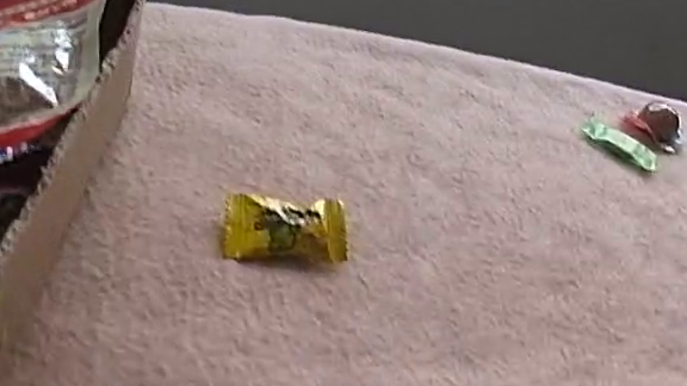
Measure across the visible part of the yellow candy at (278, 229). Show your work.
Real size ~ 4.8 cm
Endpoints: (221, 227), (348, 232)
Size in the image = sqrt((348 - 221)**2 + (232 - 227)**2) = 127 px
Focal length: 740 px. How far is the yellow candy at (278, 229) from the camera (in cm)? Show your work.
Distance = focal length * real size / size in the image = 740 * 4.8 / 127 = 28.0 cm
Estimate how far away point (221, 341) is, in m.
0.239
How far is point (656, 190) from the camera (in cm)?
36.3
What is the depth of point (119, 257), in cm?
25.7
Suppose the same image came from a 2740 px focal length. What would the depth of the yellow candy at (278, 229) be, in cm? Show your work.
Distance = focal length * real size / size in the image = 2740 * 4.8 / 127 = 103.6 cm
